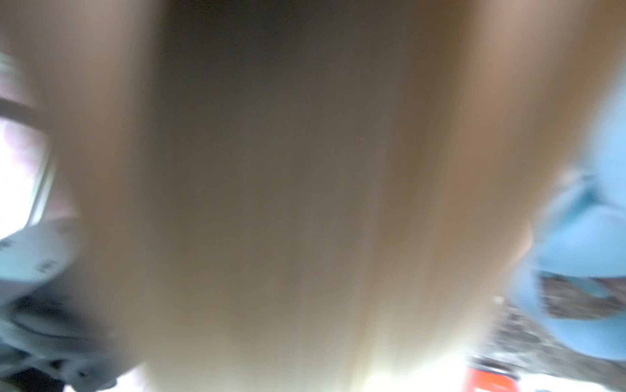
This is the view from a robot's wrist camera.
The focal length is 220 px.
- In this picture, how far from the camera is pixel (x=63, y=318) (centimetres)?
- approximately 13.3 cm
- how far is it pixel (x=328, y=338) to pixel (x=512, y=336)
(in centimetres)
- approximately 12.7 cm
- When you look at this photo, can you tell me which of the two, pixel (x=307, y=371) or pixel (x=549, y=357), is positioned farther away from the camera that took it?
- pixel (x=549, y=357)
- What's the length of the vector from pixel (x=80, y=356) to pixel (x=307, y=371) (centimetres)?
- approximately 19.3 cm
